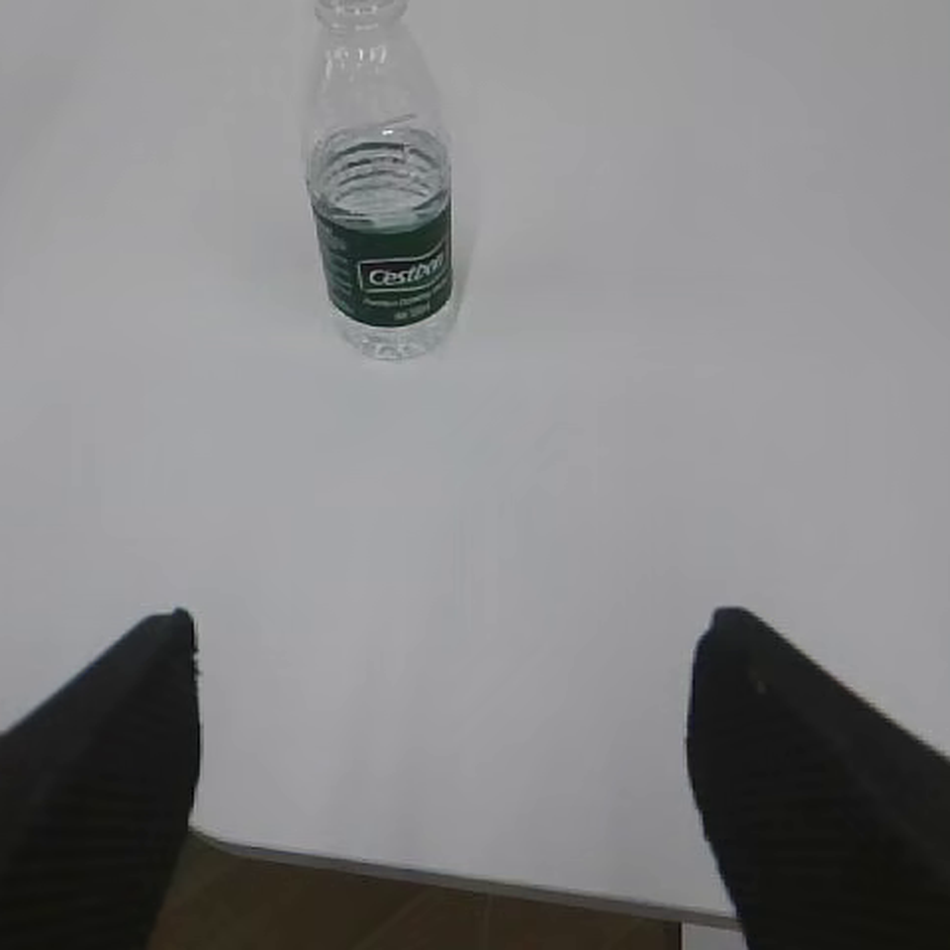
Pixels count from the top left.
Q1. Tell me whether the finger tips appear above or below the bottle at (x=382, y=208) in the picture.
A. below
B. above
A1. A.

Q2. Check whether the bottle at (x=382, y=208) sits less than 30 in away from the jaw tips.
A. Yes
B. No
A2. A.

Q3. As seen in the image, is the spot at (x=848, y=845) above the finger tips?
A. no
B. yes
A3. A.

